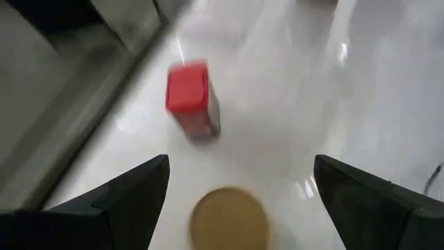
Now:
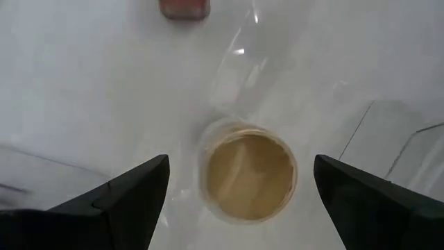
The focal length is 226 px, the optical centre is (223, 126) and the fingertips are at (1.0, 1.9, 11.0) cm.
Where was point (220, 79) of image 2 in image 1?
[233, 180]
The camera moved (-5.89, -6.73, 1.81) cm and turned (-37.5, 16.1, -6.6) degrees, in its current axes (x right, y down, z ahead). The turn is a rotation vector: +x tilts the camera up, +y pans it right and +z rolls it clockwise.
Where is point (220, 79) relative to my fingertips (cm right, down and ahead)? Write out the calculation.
Match in image 1: (233, 180)
Lens distortion: small
Corrected for the turn = (233, 180) rotated by (37.5, -16.1, 6.6) degrees = (167, 20)
Disparity in y = 20 - 79 = -59 px
Pixels from centre = 20 - 126 = -106 px
Depth = (focal length * move down - pixels from centre * move ahead) / disparity = (226 * (-6.73) - (-106) * 1.81) / (-59) = (-1520.98 - (-191.86)) / (-59) = -1329.12 / (-59) = 22.5 cm
Right of the camera = (x - centre x) * depth / focal length = (220 - 223) * 22.5 / 226 = -0.3 cm
Down from the camera = (y - centre y) * depth / focal length = (79 - 126) * 22.5 / 226 = -4.7 cm
From the fingertips = (right, down, depth) - fingertips = (-0.3, -4.7, 22.5) - (1.0, 1.9, 11.0) = (-1.3, -6.6, 11.5) cm
If I closed now, would that point be between the fingertips? no
